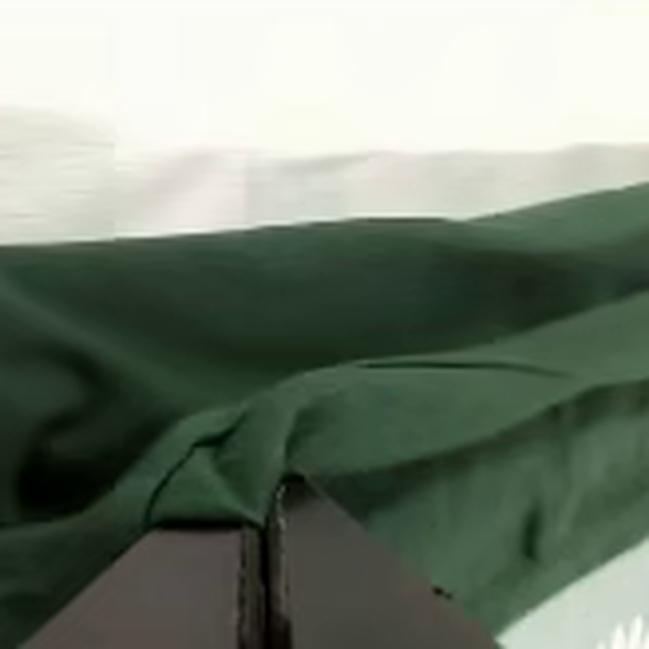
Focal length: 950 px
- For this image, is the camera closer to the spot at pixel (x=41, y=57) or not, when compared with the spot at pixel (x=472, y=65)? (Y/N)
= Y.
- Tell me the distance from the camera to the spot at pixel (x=318, y=65). (Unit: centimeters) Leave out the unit.
= 26.4
- How far does the camera sit from the spot at pixel (x=112, y=176) in centimeters? Leave out the unit.
= 21.7
- What's the straight distance from the spot at pixel (x=1, y=128) over to the spot at pixel (x=472, y=65) in centimeters? Leave out the unit.
= 17.5
- Report the depth value at the spot at pixel (x=73, y=187). (Unit: centimeters) Leave out the unit.
= 20.9
- Is the spot at pixel (x=298, y=140) at less than 40 centimeters from the camera? (Y/N)
= Y.
- How far away does the spot at pixel (x=1, y=128) sit from the point where this was shot in centimeters? Leave out the unit.
= 19.6
- The spot at pixel (x=41, y=57) from the spot at pixel (x=318, y=65), distance in centimeters? Leave out the unit.
= 8.7
